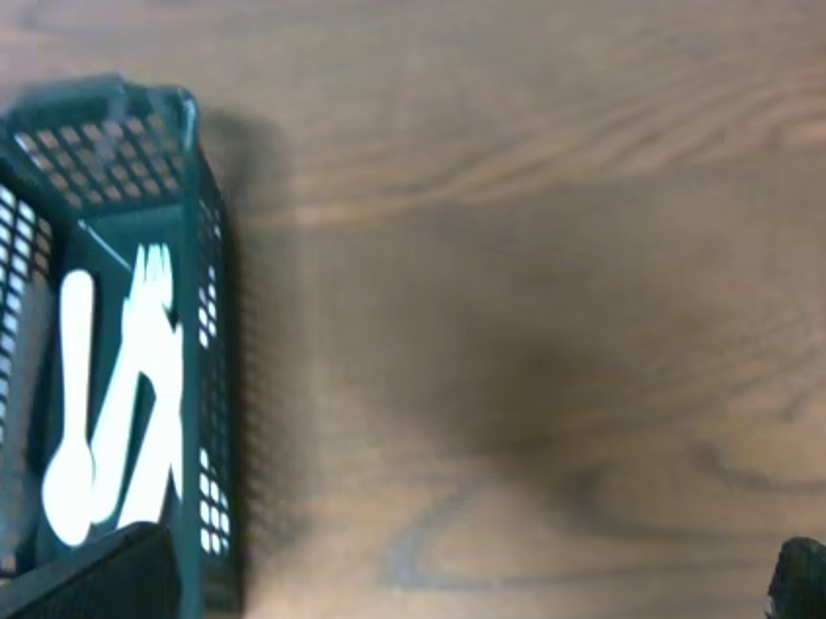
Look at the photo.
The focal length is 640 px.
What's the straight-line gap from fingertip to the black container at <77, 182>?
38.9 centimeters
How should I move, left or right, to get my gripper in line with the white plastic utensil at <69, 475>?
left
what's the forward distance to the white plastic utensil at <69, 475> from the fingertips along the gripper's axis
19.8 centimeters
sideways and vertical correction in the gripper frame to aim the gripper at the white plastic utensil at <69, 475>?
left by 21.0 centimeters, then down by 12.5 centimeters
